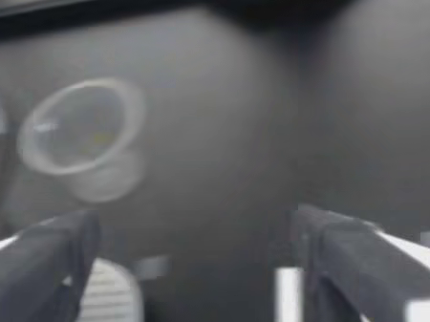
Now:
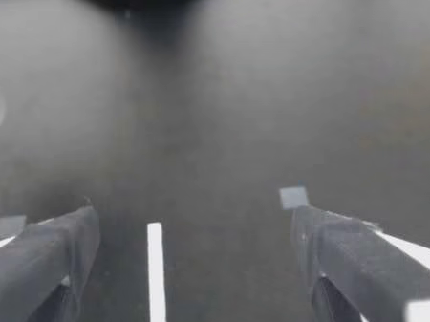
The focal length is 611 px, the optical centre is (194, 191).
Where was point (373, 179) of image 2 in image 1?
out of view
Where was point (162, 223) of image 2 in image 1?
[300, 269]
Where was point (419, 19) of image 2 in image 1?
out of view
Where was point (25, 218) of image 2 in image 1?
[165, 260]
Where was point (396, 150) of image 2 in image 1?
out of view
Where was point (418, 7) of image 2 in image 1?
out of view
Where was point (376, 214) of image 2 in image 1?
out of view
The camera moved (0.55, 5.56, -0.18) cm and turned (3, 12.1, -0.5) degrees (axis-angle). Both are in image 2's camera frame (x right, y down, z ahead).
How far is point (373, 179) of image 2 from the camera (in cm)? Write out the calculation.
Same point in image 1: out of view, so can't triangulate
Depth ≈ 45.0 cm
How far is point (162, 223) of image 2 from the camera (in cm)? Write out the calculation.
Same point in image 1: (300, 269)
Lens distortion: small
Without the rotation = (300, 269) rotated by (-3, -12.1, 0.5) degrees = (169, 301)
Parallax in y = 301 - 223 = 78 px
Pixels from centre = 301 - 191 = 110 px
Depth = (focal length * move down - pixels from centre * move ahead) / parallax = (611 * 5.56 - 110 * (-0.18)) / 78 = (3397.16 - (-19.8)) / 78 = 3416.96 / 78 = 43.8 cm
